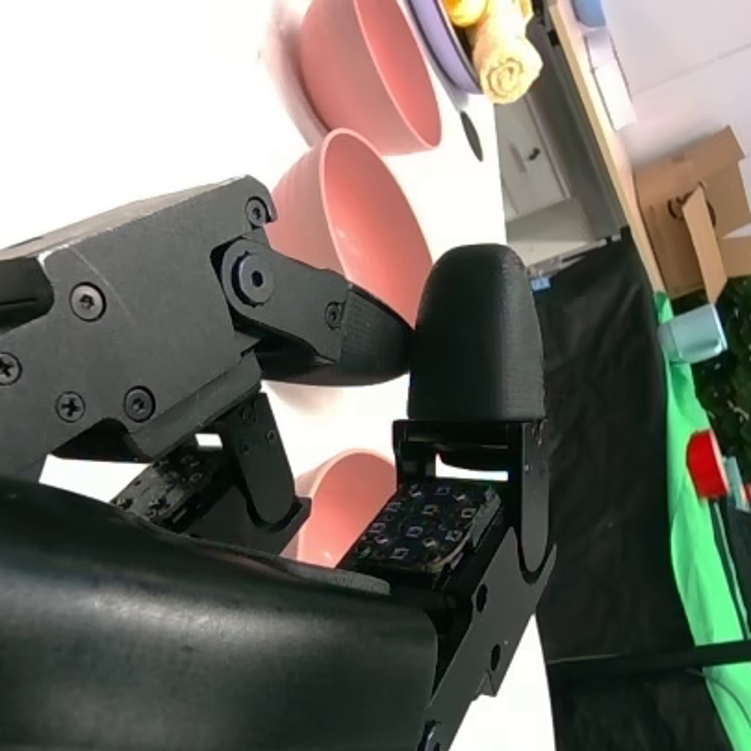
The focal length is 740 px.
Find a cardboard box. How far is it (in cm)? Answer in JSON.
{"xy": [692, 195], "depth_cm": 209.9}
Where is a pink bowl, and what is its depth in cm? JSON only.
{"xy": [366, 78], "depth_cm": 42.9}
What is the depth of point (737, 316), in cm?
360.9
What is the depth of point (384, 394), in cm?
45.5
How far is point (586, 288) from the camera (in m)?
1.165
